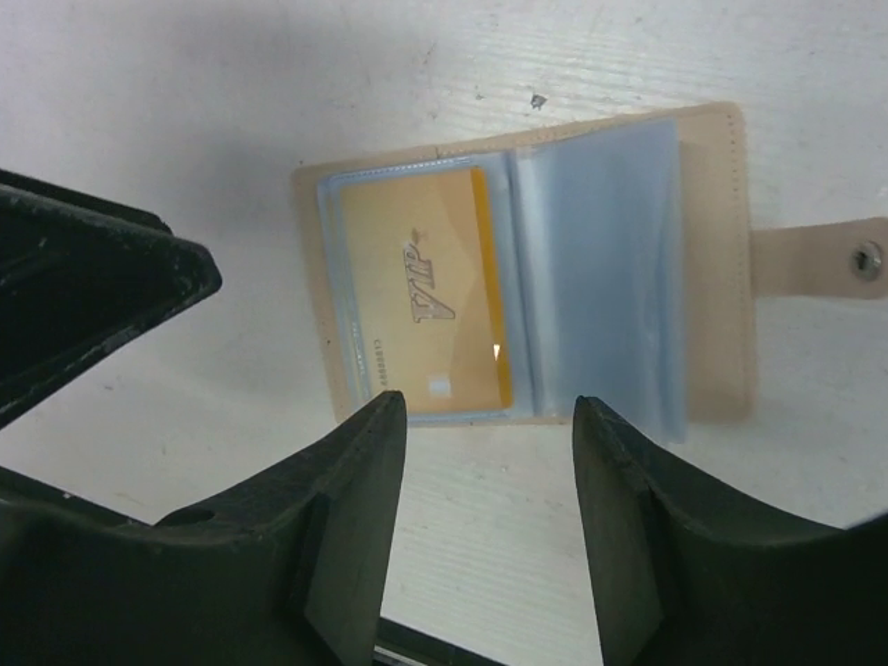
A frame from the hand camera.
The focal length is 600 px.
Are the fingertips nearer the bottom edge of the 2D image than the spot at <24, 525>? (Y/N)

N

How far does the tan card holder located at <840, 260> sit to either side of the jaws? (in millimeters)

112 millimeters to the right

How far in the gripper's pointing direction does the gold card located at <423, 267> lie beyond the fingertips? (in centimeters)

7.8 centimeters

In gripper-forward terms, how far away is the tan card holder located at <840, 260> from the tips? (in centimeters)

5.8 centimeters

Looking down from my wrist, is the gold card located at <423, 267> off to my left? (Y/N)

Y

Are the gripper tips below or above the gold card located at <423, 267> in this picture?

below

